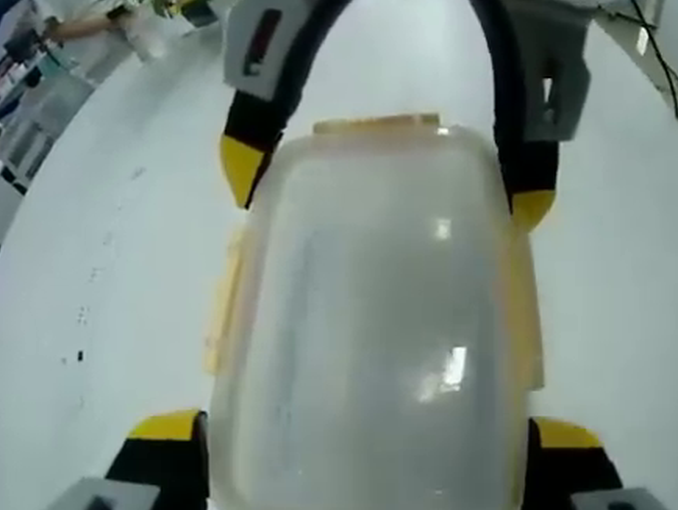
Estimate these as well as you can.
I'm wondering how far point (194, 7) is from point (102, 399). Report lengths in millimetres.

701

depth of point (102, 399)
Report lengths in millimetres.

202

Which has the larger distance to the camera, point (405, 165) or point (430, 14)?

point (430, 14)

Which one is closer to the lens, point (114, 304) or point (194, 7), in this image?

point (114, 304)

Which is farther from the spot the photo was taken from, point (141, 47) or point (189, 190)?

point (141, 47)

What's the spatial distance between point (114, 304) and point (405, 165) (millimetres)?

264

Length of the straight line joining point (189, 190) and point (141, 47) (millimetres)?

578

